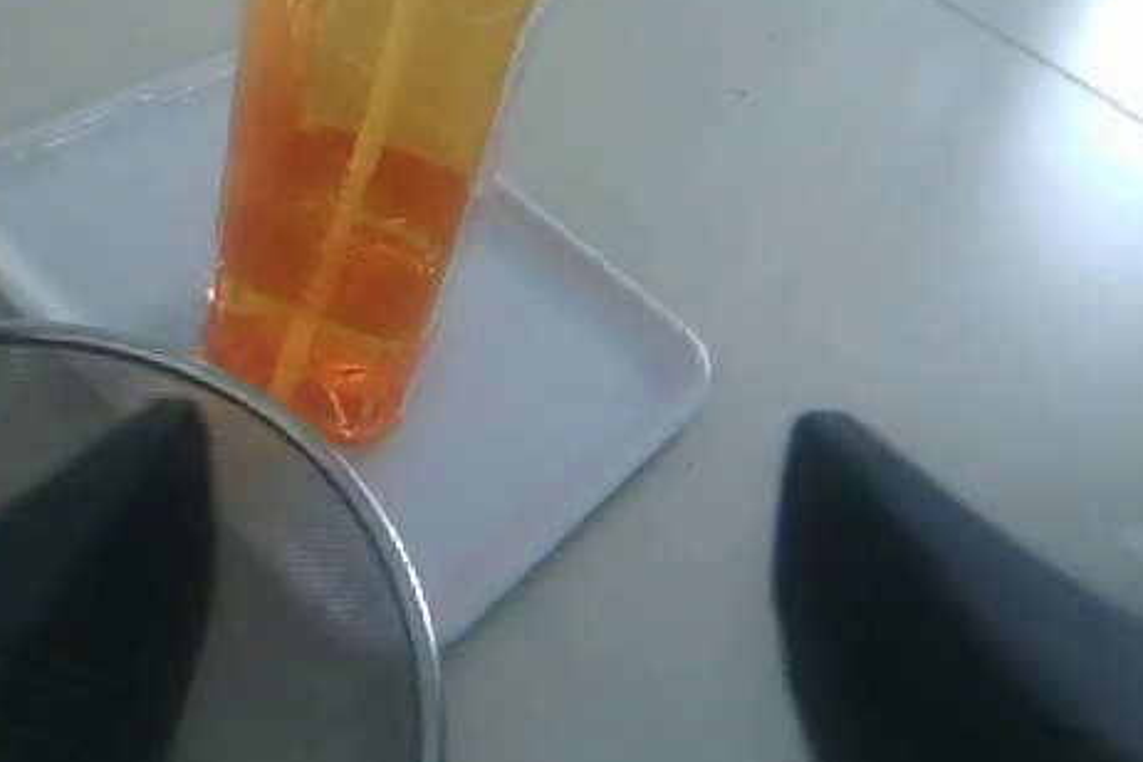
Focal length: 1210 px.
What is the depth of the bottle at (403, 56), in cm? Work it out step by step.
True span ≈ 7.3 cm
Edges: (246, 1), (508, 93)
Apparent span = √((508 - 246)² + (93 - 1)²) = 278 px
Distance from the camera = focal length × true span / apparent span = 1210 × 7.3 / 278 = 31.8 cm
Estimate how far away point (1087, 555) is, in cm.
45.8
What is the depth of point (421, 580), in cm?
39.7
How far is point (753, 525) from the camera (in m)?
0.439
